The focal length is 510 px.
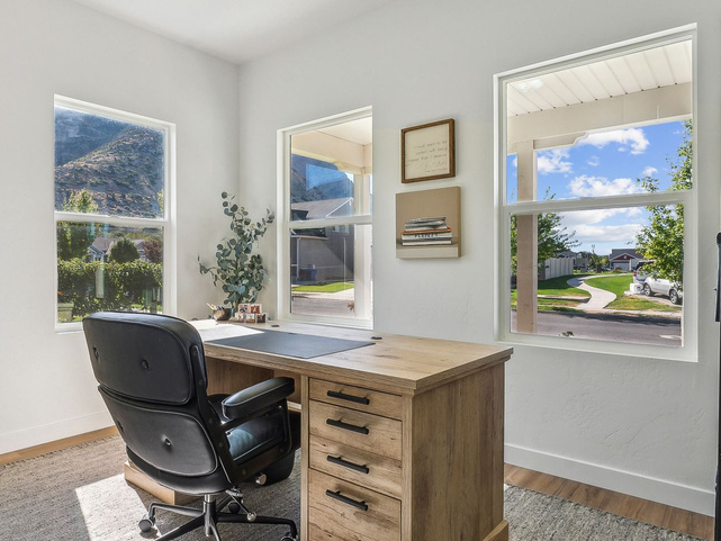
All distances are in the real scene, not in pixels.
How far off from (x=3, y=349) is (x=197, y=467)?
1955 mm

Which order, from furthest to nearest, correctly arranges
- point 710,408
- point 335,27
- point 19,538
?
point 335,27
point 710,408
point 19,538

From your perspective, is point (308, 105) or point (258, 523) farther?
point (308, 105)

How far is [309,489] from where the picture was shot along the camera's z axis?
1774 millimetres

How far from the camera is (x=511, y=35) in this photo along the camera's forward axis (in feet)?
9.74

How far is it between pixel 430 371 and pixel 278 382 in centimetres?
56

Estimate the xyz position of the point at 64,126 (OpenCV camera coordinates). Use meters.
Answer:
(-1.95, -0.95, 3.14)

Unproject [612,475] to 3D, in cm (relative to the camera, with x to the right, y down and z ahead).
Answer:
(122, 101, 269)

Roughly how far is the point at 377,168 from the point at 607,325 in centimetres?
165

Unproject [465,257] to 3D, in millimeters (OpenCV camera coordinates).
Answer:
(594, -78, 3116)

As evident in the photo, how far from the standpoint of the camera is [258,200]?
13.7ft

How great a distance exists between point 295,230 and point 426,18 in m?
1.74

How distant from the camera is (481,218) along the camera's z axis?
305 centimetres

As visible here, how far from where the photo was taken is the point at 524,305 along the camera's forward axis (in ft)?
9.94

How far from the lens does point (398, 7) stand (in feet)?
11.0

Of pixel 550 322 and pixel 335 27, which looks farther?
pixel 335 27

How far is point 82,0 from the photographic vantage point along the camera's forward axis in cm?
310

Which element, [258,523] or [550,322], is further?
[550,322]

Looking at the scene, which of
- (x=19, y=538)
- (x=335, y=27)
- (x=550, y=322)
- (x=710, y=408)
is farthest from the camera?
(x=335, y=27)

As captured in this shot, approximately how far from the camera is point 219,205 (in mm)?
4123

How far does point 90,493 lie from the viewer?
2.36 metres

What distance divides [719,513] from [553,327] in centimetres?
127

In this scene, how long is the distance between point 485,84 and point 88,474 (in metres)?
3.10
